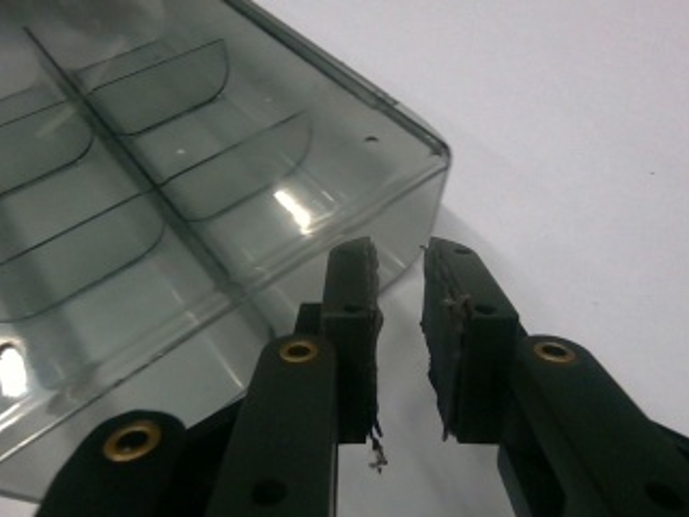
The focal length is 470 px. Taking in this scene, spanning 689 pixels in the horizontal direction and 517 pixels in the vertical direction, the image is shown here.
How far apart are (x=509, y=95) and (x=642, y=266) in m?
0.10

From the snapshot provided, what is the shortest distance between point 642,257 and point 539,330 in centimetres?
5.2

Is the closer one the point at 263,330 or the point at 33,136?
the point at 263,330

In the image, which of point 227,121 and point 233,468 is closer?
point 233,468

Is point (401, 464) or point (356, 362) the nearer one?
point (356, 362)

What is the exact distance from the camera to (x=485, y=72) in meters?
0.22

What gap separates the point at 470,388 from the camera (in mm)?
77

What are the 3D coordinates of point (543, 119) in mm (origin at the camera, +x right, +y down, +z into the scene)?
(88, -61, 203)

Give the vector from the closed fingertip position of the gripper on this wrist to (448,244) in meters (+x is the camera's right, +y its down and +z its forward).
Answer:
(0.012, -0.012, -0.012)

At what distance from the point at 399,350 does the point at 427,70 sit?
0.15m

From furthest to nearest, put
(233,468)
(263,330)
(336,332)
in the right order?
(263,330) → (336,332) → (233,468)

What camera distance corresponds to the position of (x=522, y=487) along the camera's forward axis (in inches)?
2.71

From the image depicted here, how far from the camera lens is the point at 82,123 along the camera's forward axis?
19.6cm

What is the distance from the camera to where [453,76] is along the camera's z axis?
22.1 cm

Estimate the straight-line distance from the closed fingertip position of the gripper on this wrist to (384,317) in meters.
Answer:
0.04

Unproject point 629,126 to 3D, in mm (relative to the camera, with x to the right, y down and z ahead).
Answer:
(125, -58, 202)

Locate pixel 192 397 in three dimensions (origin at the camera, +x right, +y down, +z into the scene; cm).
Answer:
(-3.8, 3.5, 11.8)

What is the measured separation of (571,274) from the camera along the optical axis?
0.16m

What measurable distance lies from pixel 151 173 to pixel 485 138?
0.14 meters

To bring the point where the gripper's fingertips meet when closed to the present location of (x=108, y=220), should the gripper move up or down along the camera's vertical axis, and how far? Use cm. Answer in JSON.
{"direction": "up", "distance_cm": 2.2}

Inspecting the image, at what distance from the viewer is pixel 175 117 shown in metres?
0.20

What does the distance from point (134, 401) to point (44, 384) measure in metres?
0.03

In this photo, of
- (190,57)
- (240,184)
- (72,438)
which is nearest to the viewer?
(72,438)

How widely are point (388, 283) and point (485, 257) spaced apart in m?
0.04

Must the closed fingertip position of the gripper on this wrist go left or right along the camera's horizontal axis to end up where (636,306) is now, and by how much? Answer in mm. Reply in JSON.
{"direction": "right", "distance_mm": 85}

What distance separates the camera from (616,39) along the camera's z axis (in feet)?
0.80

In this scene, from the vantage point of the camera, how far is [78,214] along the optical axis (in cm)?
16.8
